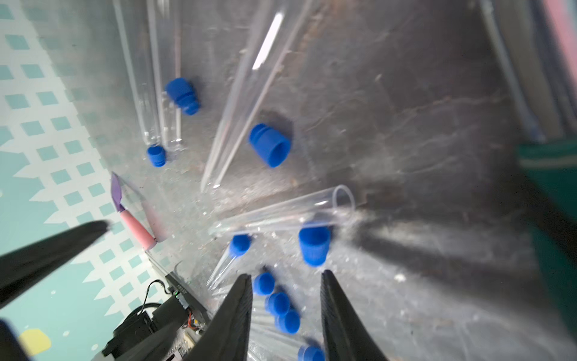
### which direction should the robot hand go, and how much, to face the open test tube straight on
(Unit: cm) Use a full sentence.
The horizontal and vertical correction to target the open test tube is 0.3 centimetres to the left and 0.6 centimetres up.

### Is the gripper going to be short of the open test tube even after moving 7 centimetres in the direction it points? (Y/N)
N

### How far forward until the jaws are level with the loose blue stopper? (Unit: cm) Use a full sentence.
The approach depth from the fingertips to the loose blue stopper is about 1.4 centimetres.

### How should the TCP move vertically in its camera image, up or down, to point straight at the loose blue stopper? Use a full sentence.
The gripper, to aim squarely at the loose blue stopper, must move in the image up.

### Side offset from my fingertips to the loose blue stopper? (Unit: cm) Use a full sentence.
To be in line with the loose blue stopper, the fingertips should slide 1.4 centimetres to the right.

